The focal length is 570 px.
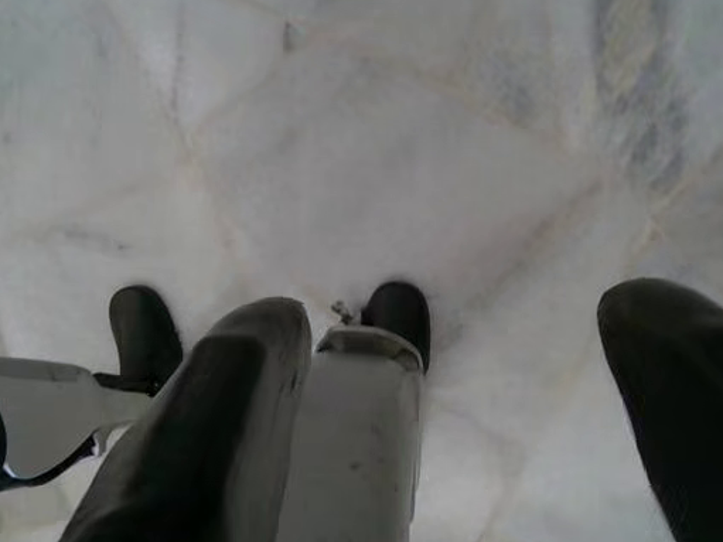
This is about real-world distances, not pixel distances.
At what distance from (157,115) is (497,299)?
0.43 m

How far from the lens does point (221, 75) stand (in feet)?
2.06

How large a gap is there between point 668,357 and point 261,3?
0.63 metres

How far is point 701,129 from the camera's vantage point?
0.56 metres

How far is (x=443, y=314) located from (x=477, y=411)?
115mm

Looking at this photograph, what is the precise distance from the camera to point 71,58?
651 mm

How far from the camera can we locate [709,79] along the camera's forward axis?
55.4 centimetres

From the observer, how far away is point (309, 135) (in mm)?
620

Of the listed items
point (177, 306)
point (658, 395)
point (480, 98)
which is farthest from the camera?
point (177, 306)

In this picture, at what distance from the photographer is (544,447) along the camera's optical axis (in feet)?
2.04

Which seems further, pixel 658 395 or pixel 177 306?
pixel 177 306

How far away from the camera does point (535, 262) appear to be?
59.7 cm

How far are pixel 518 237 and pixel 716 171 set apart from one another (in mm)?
205

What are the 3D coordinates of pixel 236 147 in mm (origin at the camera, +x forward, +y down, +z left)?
(635, -137, 139)

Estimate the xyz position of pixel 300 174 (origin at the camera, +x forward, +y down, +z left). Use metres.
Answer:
(0.627, -0.106, 0.068)

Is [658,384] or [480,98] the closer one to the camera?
[658,384]

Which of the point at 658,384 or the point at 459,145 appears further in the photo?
the point at 459,145

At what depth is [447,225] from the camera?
60.8 centimetres

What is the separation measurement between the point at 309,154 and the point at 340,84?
0.08m

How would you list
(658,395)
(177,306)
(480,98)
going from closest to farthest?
(658,395) → (480,98) → (177,306)

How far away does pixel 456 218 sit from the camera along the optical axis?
0.60 metres

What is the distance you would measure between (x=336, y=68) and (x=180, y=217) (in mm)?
242

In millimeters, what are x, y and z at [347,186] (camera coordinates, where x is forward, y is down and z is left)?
(621, -93, 16)
